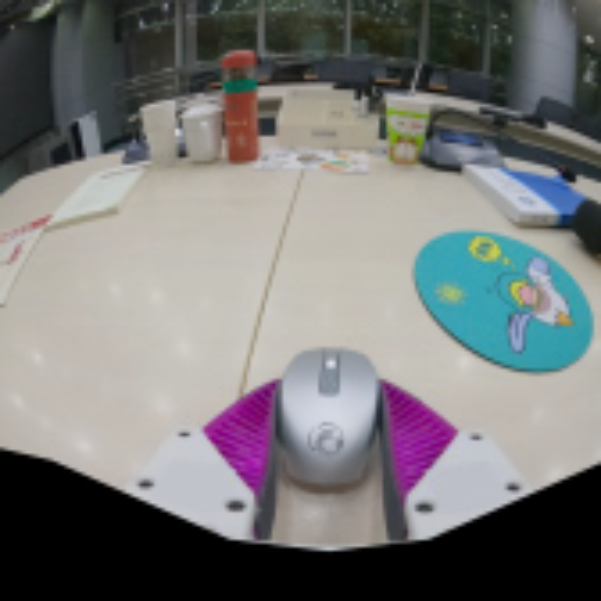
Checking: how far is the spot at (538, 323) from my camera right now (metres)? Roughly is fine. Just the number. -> 0.23
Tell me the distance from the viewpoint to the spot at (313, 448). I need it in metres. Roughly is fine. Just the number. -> 0.13
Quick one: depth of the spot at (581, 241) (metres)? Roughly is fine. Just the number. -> 0.34
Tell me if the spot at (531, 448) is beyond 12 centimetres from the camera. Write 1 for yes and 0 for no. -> 1
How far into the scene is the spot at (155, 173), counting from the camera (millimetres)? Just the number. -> 563
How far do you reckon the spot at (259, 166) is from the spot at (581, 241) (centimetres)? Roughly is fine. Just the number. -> 59
